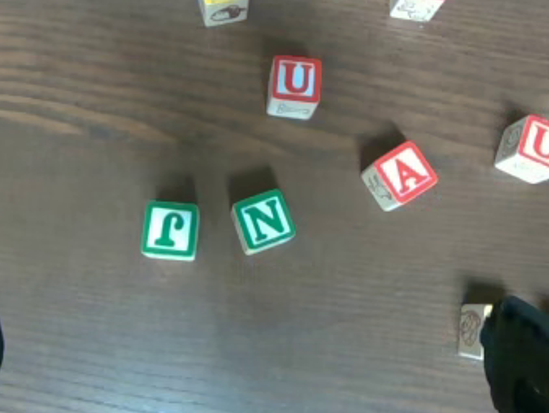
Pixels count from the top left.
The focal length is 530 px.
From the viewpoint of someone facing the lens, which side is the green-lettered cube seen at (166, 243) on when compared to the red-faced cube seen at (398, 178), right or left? Right.
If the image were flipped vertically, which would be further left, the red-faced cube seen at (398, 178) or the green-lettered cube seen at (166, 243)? The green-lettered cube.
